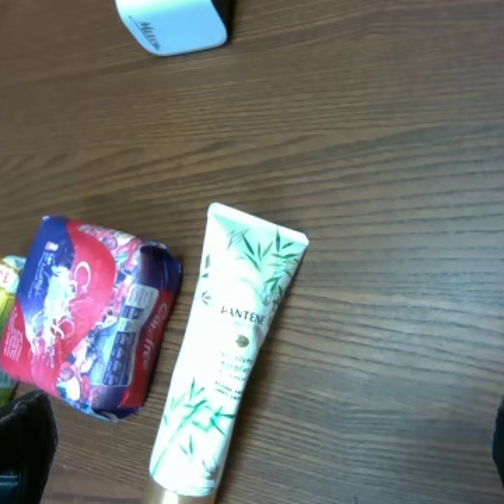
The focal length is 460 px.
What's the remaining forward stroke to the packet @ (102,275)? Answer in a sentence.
The fingertips would come level with the packet @ (102,275) after a forward move of 20.9 cm.
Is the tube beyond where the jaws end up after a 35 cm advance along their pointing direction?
No
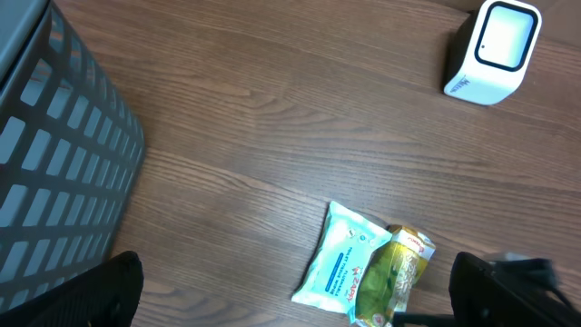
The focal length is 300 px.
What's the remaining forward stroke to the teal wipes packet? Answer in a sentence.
The fingertips would come level with the teal wipes packet after a forward move of 22.4 cm.
